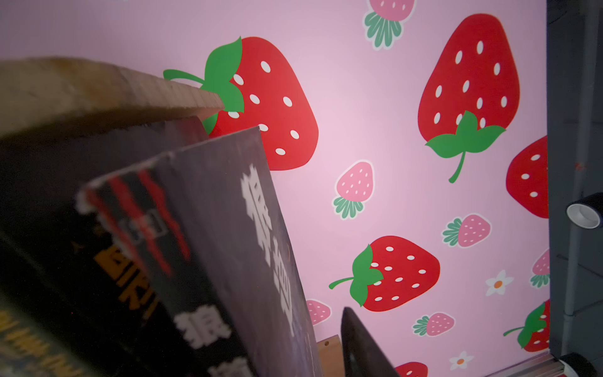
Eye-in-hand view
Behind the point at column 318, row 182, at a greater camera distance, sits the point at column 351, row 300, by 82 mm.
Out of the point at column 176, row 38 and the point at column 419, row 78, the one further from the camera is the point at column 419, row 78.
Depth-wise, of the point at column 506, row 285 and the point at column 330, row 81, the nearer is the point at column 330, row 81.
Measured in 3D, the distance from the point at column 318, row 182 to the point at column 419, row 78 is 205 mm.
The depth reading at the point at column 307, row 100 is 305 mm.
